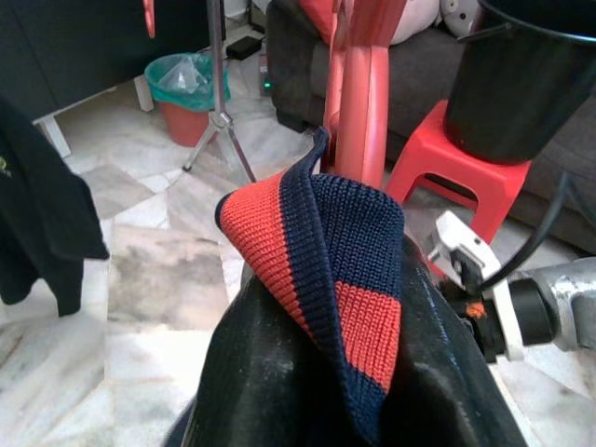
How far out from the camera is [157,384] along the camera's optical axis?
848 millimetres

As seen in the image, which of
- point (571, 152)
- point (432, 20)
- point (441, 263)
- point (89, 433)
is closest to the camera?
point (441, 263)

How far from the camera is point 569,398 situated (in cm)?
93.5

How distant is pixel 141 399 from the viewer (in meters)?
0.82

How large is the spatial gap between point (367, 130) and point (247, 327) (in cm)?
4.6

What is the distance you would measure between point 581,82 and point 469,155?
0.786ft

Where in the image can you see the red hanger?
[362,84]

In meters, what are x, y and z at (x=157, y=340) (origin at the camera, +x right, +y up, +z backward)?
(-0.350, -0.290, -0.911)

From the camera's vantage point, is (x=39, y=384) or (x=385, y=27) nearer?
(x=385, y=27)

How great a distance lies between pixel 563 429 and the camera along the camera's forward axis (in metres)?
0.89

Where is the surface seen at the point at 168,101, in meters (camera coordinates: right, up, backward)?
(-0.441, 0.398, -1.236)

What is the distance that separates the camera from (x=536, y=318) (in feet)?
0.89

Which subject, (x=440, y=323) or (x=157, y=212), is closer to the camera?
(x=440, y=323)

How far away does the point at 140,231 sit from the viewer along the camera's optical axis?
43.60 inches

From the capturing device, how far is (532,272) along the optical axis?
0.939 feet

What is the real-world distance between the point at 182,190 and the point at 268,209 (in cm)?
124.5

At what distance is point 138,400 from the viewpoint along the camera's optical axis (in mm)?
821

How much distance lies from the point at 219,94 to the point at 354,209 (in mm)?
1042
